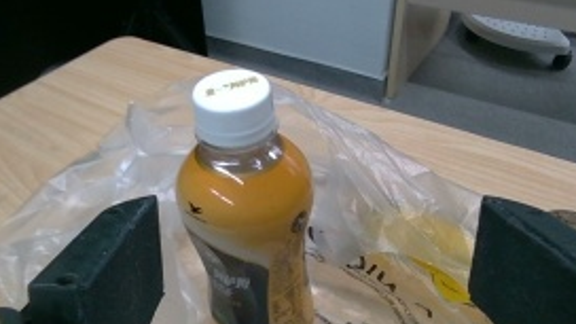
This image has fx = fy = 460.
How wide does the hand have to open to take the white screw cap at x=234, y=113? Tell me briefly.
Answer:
2.8cm or so.
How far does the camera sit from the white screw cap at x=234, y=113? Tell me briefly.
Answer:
Around 16.0cm.
